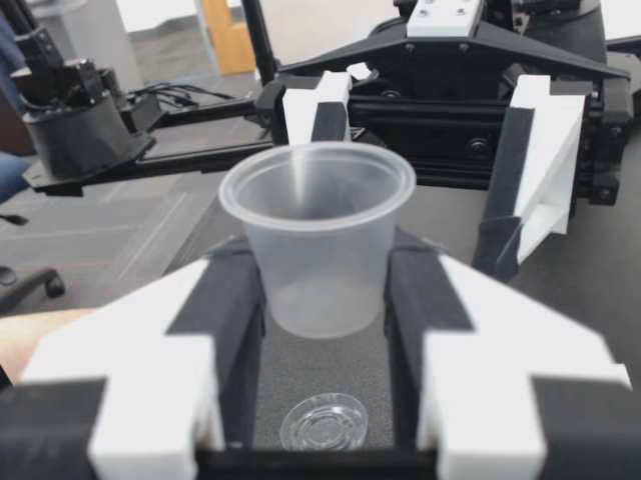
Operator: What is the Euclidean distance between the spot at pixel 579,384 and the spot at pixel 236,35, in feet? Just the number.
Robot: 10.8
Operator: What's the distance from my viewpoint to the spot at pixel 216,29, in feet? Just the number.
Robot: 10.3
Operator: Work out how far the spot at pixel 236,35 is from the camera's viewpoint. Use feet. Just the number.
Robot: 10.3
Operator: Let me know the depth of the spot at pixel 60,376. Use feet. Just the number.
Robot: 0.2
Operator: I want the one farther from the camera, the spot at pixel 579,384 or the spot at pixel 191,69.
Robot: spot at pixel 191,69
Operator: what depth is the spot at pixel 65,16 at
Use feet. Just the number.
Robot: 9.3
